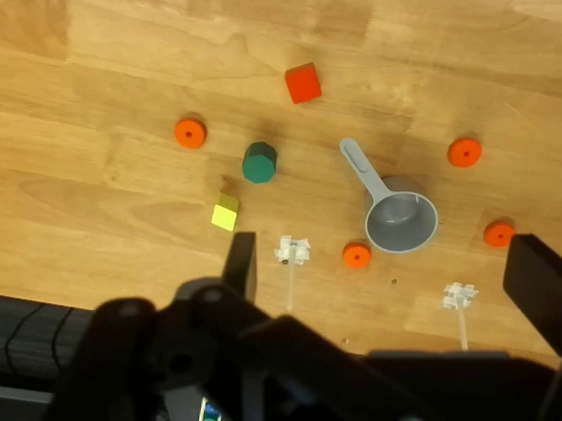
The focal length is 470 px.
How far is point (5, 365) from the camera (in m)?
2.005
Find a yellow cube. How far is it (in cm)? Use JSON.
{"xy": [225, 211], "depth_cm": 57.6}
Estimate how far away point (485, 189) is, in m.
0.596
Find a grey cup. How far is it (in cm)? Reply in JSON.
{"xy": [403, 223], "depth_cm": 61.4}
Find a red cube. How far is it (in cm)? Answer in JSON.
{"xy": [302, 83], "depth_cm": 50.4}
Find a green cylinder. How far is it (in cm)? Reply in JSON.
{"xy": [260, 164], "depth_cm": 52.9}
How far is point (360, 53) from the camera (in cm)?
51.8
